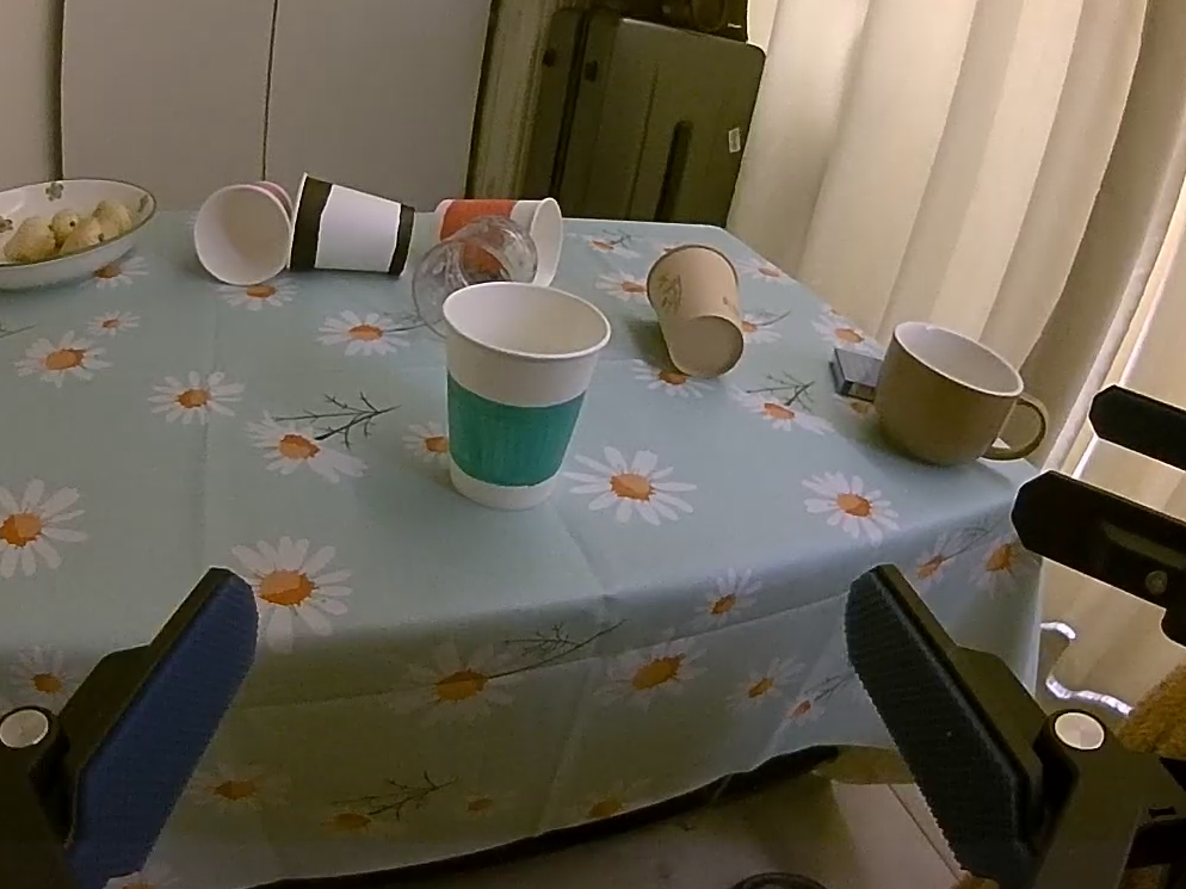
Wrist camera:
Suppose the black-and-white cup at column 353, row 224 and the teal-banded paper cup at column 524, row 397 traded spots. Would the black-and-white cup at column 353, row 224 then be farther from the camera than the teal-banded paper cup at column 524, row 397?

no

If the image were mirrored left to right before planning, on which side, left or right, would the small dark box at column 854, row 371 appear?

left

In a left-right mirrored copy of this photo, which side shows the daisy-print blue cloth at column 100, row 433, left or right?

right

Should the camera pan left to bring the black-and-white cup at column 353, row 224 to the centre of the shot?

yes

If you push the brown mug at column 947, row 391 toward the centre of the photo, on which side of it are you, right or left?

right

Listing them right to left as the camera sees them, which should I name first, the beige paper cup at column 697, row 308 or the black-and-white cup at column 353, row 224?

the beige paper cup

